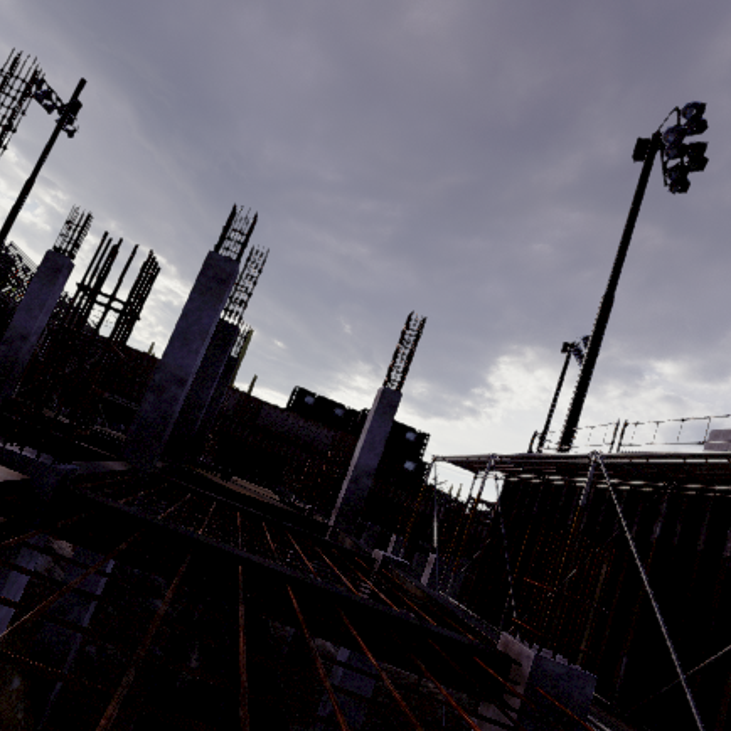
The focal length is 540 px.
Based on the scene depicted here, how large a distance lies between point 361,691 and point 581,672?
5.49 meters

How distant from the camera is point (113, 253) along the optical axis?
4.64 meters

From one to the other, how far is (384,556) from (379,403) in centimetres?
611

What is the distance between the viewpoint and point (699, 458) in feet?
27.7

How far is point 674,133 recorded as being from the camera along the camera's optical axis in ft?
56.1

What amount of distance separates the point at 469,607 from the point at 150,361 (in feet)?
105

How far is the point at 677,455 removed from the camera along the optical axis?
27.7ft

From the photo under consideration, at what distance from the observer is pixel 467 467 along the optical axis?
1770 cm

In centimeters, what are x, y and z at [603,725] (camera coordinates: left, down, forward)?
(-312, 484, 755)

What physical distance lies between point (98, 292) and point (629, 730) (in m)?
9.38

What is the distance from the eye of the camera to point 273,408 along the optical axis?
4135 cm

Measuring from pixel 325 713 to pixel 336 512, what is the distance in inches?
232

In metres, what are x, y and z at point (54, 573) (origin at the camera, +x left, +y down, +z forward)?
(8.47, 5.67, 13.46)

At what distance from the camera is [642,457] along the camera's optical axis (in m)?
9.37

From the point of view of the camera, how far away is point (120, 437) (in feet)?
49.6

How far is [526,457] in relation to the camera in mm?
12744

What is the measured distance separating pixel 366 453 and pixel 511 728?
11.6 meters

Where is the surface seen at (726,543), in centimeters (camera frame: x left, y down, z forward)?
(-548, 278, 906)
